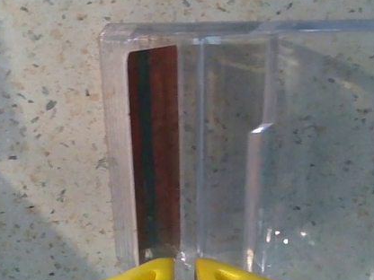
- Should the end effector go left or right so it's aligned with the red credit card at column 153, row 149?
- Left
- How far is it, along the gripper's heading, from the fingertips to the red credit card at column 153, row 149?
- Approximately 5.8 cm
